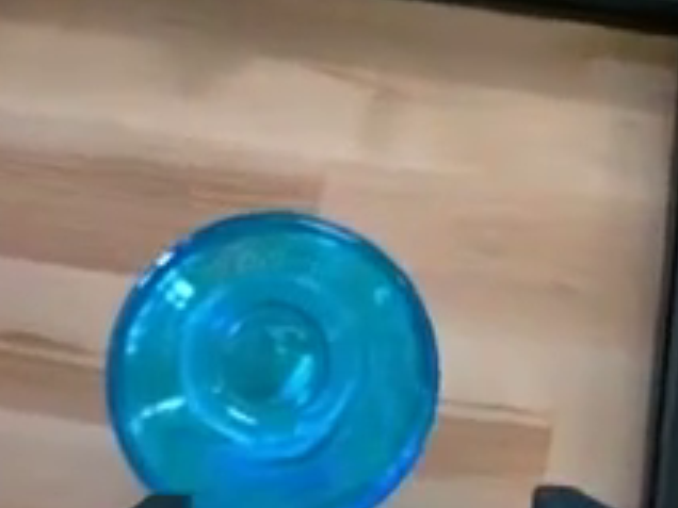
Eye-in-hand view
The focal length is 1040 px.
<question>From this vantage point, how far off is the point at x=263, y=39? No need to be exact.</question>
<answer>32 cm.</answer>
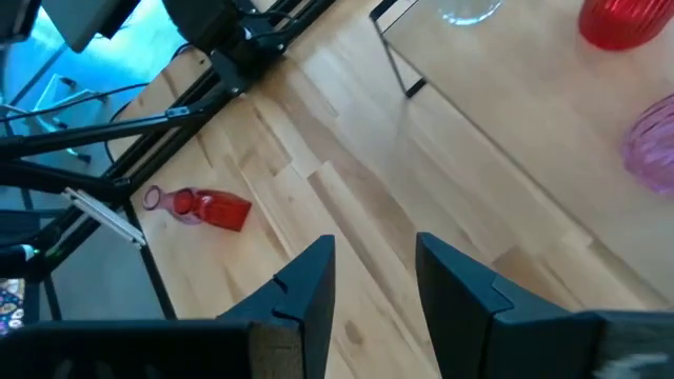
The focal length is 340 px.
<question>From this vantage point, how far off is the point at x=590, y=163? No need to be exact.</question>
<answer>26 cm.</answer>
